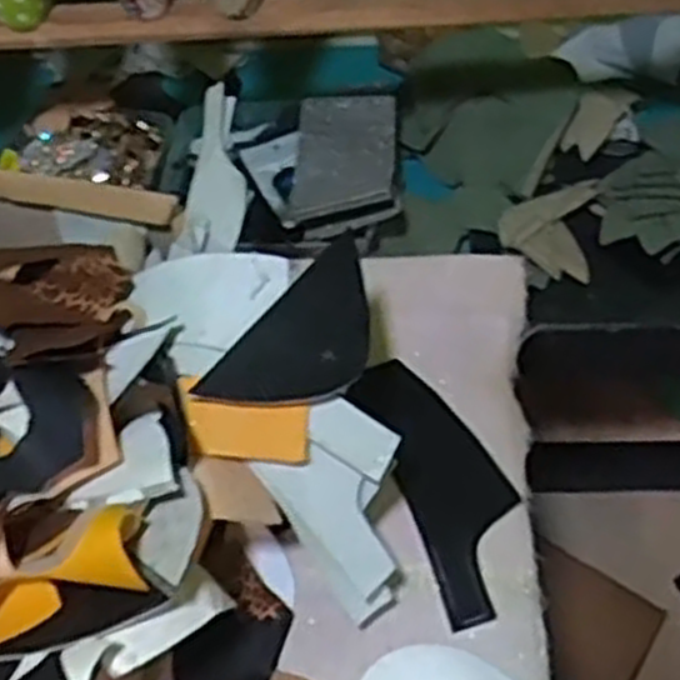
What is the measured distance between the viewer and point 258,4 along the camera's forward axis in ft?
2.531

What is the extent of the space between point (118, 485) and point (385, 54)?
718mm

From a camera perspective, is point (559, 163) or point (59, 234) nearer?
point (59, 234)

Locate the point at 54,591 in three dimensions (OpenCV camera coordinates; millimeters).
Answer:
(-143, 125, 503)

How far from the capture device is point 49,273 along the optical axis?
0.585 metres

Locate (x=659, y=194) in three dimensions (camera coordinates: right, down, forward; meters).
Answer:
(0.296, -0.136, 0.937)

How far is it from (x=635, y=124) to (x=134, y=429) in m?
0.651

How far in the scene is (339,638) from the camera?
0.587 metres

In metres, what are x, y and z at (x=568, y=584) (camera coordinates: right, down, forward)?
(0.284, 0.304, 1.301)

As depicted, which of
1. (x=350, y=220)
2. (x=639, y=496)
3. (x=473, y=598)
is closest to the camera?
(x=473, y=598)

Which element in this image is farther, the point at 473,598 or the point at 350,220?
the point at 350,220

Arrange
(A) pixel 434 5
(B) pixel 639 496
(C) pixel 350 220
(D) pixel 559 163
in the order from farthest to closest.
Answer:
(B) pixel 639 496
(D) pixel 559 163
(C) pixel 350 220
(A) pixel 434 5

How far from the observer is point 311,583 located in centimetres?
60.4

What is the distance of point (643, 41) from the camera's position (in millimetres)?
1031

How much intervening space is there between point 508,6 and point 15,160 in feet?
1.624

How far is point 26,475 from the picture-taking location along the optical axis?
0.498 metres

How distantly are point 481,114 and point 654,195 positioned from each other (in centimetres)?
18.0

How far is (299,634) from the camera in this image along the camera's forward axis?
1.932 feet

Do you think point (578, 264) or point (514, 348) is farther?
point (578, 264)

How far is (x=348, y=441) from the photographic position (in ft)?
1.799

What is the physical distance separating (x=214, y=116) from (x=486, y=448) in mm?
276

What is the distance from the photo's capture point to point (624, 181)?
0.947 meters

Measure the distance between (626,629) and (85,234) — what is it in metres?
0.925
